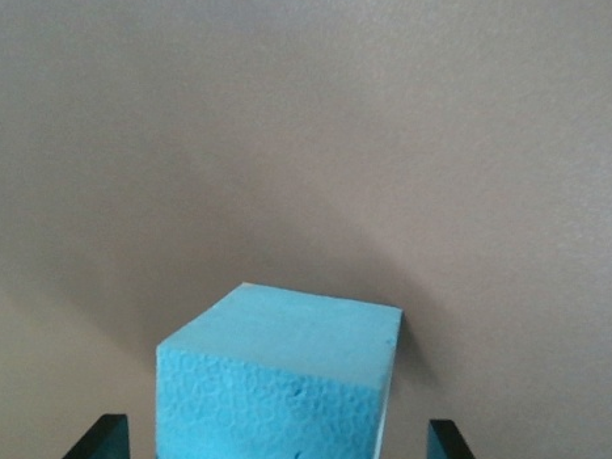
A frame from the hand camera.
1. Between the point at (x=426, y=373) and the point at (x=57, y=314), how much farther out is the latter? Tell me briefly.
Approximately 3.4 cm.
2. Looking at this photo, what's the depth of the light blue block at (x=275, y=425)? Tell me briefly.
Somewhere near 12.3 cm.
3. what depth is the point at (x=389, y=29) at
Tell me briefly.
Maybe 15.9 cm.
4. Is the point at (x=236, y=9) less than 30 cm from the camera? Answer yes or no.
Yes.
